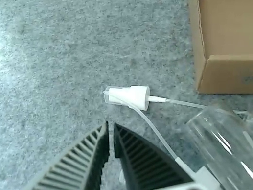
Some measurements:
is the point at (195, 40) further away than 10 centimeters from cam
Yes
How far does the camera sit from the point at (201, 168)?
17.9 centimeters
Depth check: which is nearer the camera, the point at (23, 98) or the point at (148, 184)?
The point at (148, 184)
